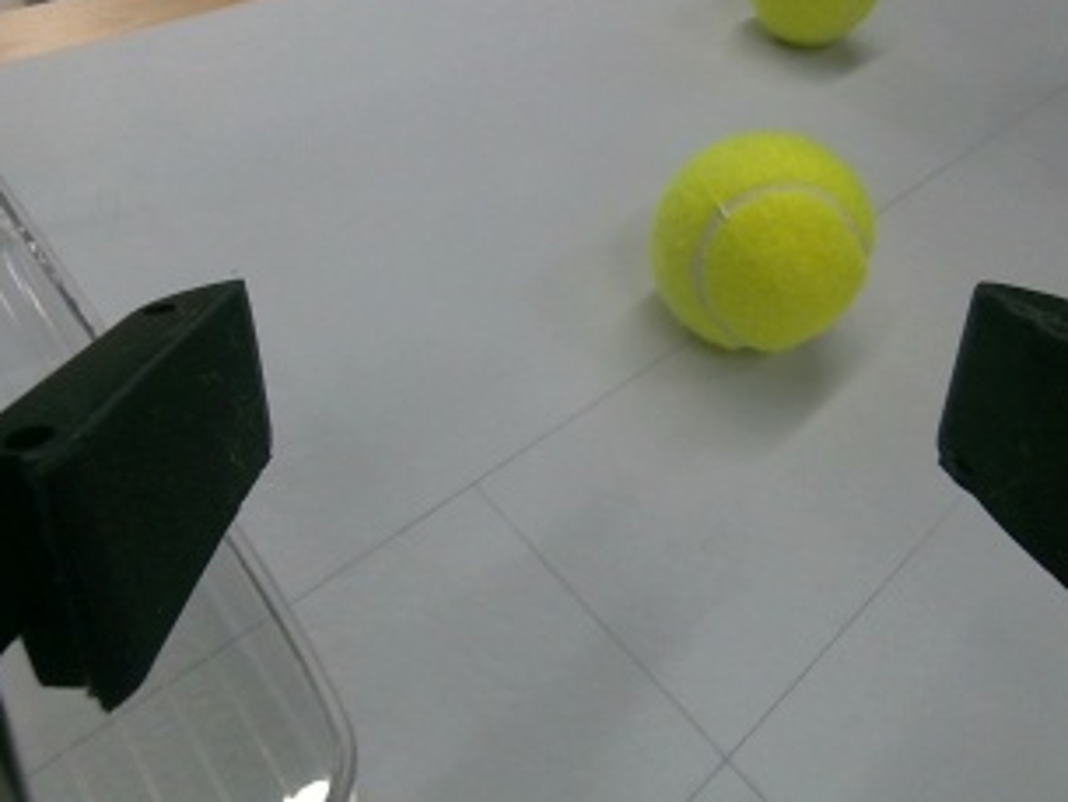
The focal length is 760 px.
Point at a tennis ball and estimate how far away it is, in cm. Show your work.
Position in the image: (765, 225)
Opposite edges: (653, 241), (873, 241)
Span in pixels = 873 − 653 = 220 px
True span ≈ 6.2 cm
Distance from the camera = focal length × true span ÷ span in pixels = 760 × 6.2 ÷ 220 = 21.4 cm
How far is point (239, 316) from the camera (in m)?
0.090
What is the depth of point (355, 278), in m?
0.255
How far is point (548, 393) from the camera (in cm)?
23.0
